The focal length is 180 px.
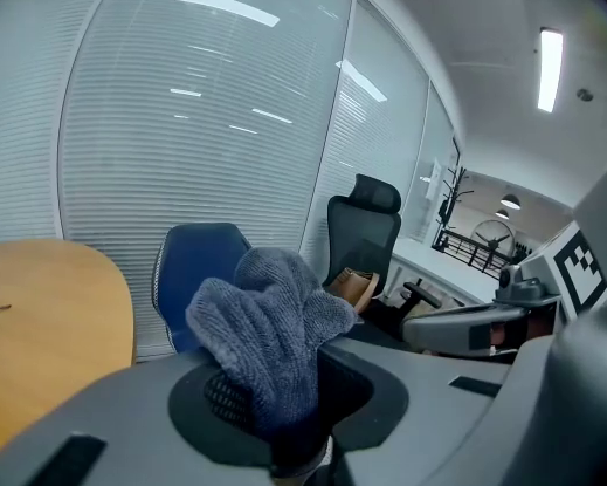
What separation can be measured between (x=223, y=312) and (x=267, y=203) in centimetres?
70.0

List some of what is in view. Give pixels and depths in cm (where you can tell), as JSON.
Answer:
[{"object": "bunched grey cloth", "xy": [268, 324], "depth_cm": 7.8}, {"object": "ceiling strip light", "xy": [547, 69]}]

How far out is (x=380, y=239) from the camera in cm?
98.2

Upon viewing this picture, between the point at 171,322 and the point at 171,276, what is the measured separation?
7.09 inches

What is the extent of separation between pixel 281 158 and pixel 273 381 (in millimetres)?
749

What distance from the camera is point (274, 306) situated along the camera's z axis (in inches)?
3.28

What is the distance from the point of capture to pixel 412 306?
88.8 cm

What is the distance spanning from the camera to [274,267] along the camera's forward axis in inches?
3.87

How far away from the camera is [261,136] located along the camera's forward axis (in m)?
0.60

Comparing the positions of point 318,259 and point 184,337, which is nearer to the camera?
point 184,337

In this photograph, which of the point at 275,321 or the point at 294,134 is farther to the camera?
the point at 294,134

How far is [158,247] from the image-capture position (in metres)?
0.52

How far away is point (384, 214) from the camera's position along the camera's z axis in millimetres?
975

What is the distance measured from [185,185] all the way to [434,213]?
2.54 m

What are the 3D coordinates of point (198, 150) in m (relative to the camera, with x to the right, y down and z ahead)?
(-0.344, -0.316, 0.491)

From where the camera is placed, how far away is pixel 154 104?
0.34 meters

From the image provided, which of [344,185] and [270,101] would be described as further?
[344,185]

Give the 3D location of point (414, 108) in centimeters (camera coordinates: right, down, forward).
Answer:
(91.5, -106.5, 112.5)
